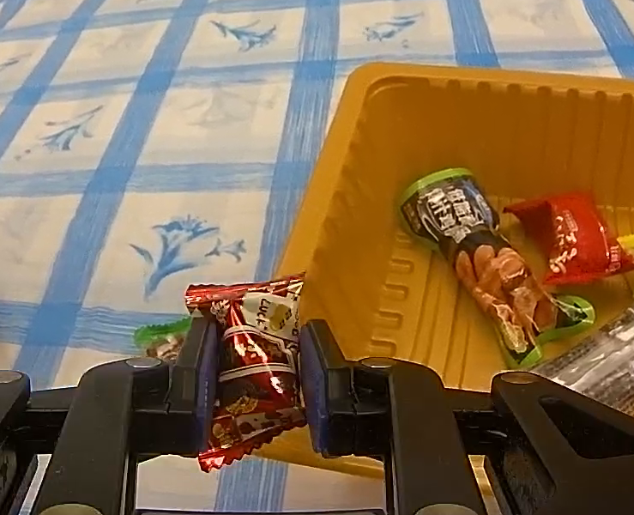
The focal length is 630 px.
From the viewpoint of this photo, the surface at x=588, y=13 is 46.0 cm away.
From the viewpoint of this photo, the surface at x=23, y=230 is 37.2 cm away.
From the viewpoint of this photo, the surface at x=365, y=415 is 9.5 cm away.
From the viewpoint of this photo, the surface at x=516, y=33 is 45.2 cm away.
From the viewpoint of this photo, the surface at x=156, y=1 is 56.1 cm away.
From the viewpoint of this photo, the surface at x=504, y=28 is 45.6 cm away.
